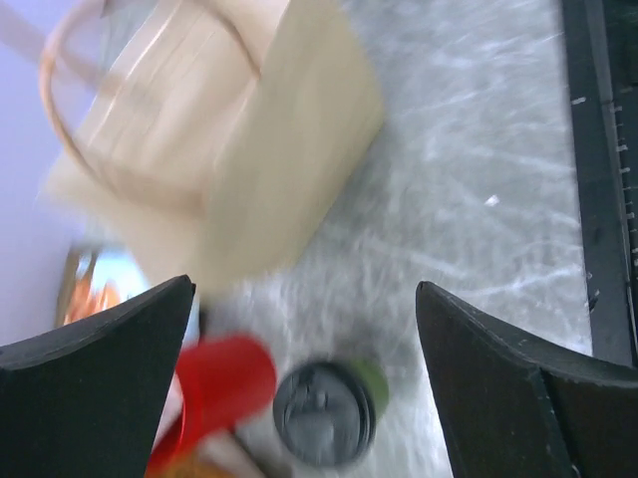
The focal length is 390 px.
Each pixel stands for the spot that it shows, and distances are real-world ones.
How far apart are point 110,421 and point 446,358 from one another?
91mm

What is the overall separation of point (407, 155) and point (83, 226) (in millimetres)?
548

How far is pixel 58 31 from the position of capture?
2.097ft

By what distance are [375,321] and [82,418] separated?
0.367m

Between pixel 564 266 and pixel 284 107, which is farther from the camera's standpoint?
pixel 564 266

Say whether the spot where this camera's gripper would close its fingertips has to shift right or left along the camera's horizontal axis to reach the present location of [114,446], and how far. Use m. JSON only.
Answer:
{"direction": "left", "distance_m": 0.044}

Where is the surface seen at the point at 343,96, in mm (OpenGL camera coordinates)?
(21, 118, -315)

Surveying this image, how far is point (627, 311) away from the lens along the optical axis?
33.8 cm

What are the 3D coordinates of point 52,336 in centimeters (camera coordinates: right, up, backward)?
(-6.0, -2.2, -8.8)

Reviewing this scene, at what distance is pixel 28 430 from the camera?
67 millimetres

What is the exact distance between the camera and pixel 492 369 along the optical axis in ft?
0.277

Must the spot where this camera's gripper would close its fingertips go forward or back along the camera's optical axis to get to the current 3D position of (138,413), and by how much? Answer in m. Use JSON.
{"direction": "back", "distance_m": 0.042}

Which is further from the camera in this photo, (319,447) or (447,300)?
(319,447)

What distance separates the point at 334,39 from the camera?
10.35 inches

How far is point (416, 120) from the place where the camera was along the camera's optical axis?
1.424ft

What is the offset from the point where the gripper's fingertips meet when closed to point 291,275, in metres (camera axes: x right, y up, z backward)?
(-0.026, -0.024, -0.328)

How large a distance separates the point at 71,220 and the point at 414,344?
58.6 centimetres

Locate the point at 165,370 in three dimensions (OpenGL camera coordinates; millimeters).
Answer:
(-49, -42, -126)

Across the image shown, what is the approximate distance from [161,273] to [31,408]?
196mm

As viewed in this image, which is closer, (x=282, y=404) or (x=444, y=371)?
(x=444, y=371)

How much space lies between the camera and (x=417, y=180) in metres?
0.426

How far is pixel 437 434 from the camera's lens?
38.8cm

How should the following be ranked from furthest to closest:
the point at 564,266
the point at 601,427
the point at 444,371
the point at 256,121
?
the point at 564,266 → the point at 256,121 → the point at 444,371 → the point at 601,427

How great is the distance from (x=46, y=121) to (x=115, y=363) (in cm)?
68.8

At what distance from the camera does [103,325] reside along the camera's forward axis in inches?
3.75

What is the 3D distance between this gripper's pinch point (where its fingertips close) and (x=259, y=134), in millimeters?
128

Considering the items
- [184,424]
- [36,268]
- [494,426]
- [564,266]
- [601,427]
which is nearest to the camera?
[601,427]
